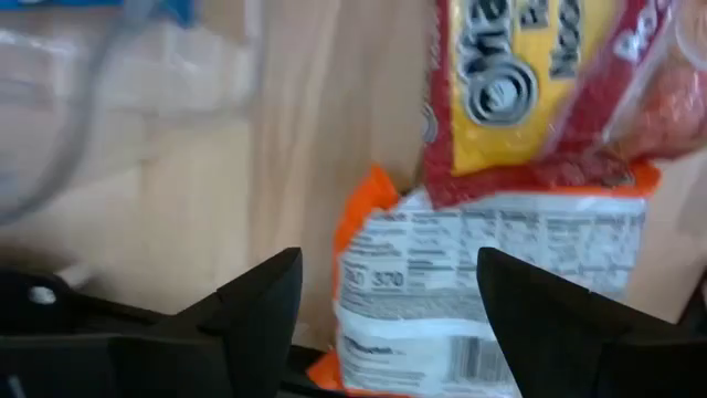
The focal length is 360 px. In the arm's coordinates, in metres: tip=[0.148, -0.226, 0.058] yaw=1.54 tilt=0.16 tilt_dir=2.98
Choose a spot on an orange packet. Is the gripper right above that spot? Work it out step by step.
Orange packet: at (425, 282)
Spot straight below the gripper: (383, 241)
Error right in the image ≈ 0.017 m
Error up in the image ≈ -0.016 m
Image right, in the arm's axes = (cos(yaw), sin(yaw)) = (cos(1.54), sin(1.54)) = (0.031, 1.000)
Image up, in the arm's axes = (-sin(yaw), cos(yaw)) = (-1.000, 0.031)
Move = error right · image right + error up · image up = 0.017 · (0.031, 1.000) + (-0.016) · (-1.000, 0.031) = (0.017, 0.017) m
Goal = tip + move = (0.148, -0.226) + (0.017, 0.017) = (0.165, -0.209) m
Length of the move = √(0.017² + 0.017²) = 0.024 m
Lined up (within 0.02 m)? 0.024 ≥ 0.02, so no
